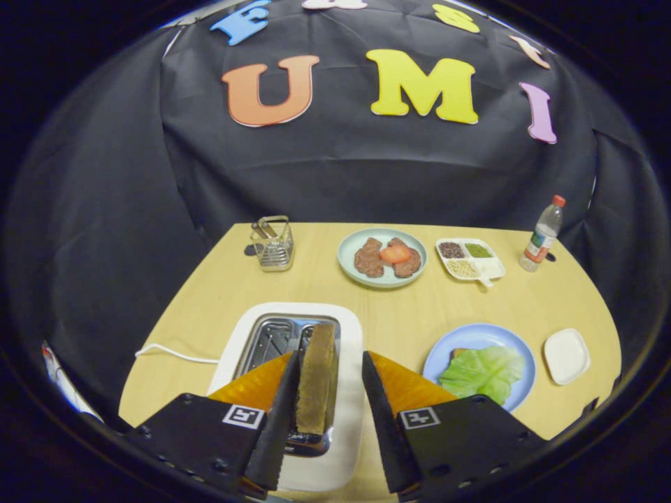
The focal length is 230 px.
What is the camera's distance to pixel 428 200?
0.702 meters

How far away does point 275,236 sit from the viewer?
1.451ft

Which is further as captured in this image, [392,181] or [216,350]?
[392,181]

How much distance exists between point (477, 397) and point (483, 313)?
37.4 centimetres

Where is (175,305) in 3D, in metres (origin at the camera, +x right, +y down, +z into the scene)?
(-0.361, 0.136, 0.395)

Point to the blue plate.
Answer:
[479,337]

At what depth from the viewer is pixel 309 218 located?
759mm

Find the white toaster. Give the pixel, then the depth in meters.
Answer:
(346,329), 0.177 meters

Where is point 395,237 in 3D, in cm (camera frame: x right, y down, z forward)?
(15.2, -4.2, 55.5)

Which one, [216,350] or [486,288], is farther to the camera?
[486,288]

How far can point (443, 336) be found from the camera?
295 millimetres

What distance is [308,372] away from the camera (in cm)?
11.7

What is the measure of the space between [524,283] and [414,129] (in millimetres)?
591

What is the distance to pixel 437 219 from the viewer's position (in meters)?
0.739

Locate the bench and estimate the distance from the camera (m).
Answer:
(405,314), 0.372 m

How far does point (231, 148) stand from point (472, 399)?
797 millimetres

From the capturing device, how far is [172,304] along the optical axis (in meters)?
0.397

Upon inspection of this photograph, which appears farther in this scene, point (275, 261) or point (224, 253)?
point (224, 253)

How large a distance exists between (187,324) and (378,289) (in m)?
0.396

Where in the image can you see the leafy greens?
(484, 373)

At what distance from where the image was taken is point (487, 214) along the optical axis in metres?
0.703
